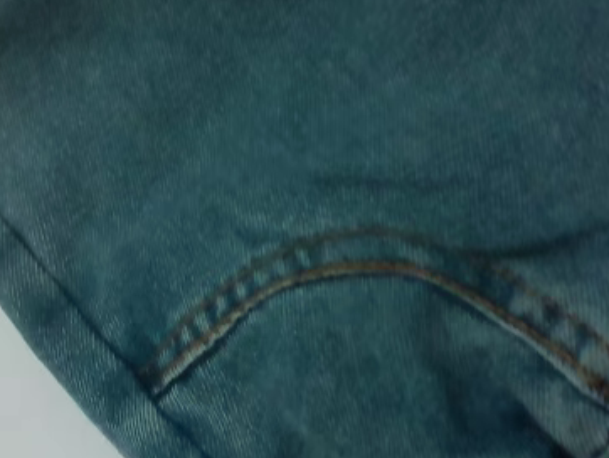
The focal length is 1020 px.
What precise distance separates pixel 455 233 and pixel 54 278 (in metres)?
0.102

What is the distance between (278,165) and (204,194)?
2.0 centimetres

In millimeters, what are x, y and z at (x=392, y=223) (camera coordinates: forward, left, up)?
(248, -21, 1)

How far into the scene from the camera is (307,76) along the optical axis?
0.854ft

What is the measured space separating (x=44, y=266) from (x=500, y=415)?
0.395 feet

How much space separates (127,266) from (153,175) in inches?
0.97

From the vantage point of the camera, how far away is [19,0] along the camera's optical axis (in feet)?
0.903

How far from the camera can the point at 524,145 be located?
244mm

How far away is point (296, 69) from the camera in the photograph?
10.27 inches

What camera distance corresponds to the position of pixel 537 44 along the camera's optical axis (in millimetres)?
250

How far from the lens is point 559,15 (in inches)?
9.86

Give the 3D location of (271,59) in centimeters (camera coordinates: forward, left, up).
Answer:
(26.3, 0.8, 4.3)

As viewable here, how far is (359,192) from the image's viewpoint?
251mm

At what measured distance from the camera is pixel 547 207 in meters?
0.241

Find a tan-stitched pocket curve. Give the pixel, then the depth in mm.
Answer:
(389, 271), 245 mm
